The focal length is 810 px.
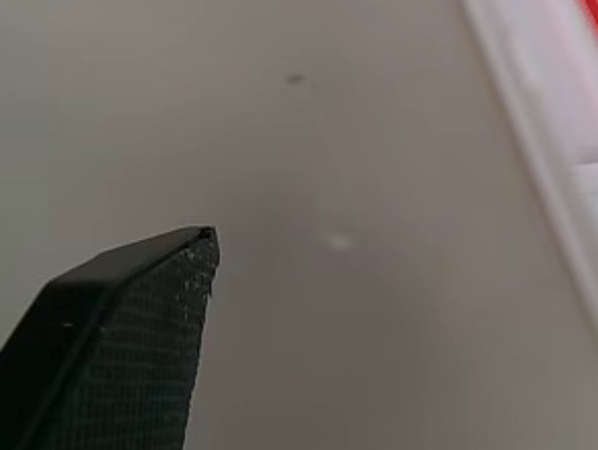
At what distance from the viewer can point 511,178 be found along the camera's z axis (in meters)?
0.228

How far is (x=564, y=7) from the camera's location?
10.51 inches

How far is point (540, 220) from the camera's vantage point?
8.79 inches

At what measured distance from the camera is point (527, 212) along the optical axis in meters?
0.224

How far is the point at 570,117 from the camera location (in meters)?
0.244

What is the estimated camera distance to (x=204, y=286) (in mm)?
103

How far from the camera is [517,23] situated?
25.8cm

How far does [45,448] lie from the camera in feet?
0.211

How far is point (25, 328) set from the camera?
7.4 centimetres
